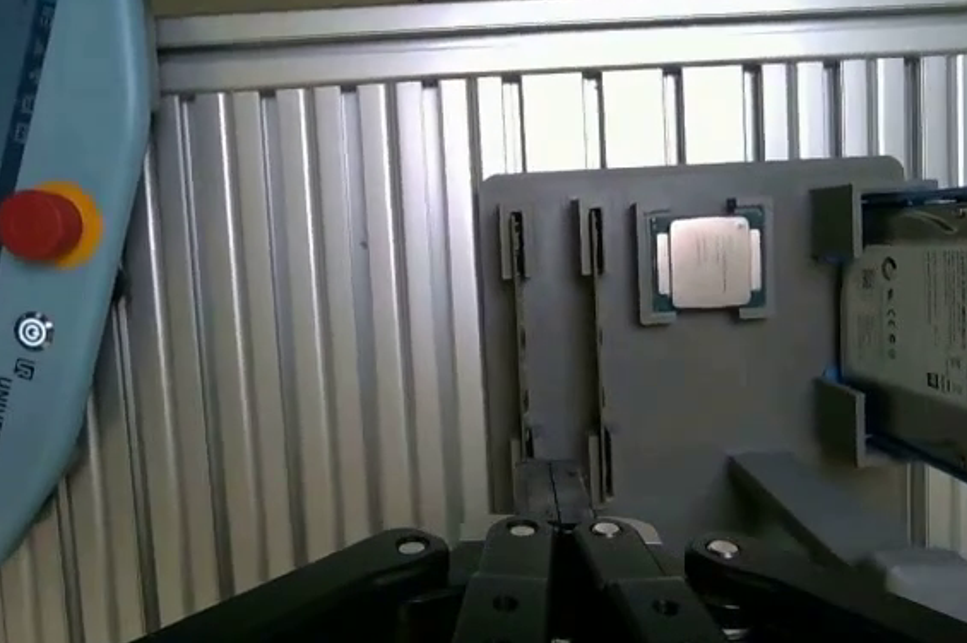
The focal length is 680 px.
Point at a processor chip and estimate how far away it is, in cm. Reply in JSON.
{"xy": [707, 262], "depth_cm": 31.4}
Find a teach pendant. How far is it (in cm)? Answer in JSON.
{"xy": [23, 211], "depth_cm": 27.2}
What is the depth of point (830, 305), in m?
0.328
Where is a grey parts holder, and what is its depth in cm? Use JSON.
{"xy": [680, 412], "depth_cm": 33.1}
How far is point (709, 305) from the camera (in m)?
0.316
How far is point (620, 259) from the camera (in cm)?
32.6
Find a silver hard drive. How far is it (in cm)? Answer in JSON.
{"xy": [945, 327], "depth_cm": 24.9}
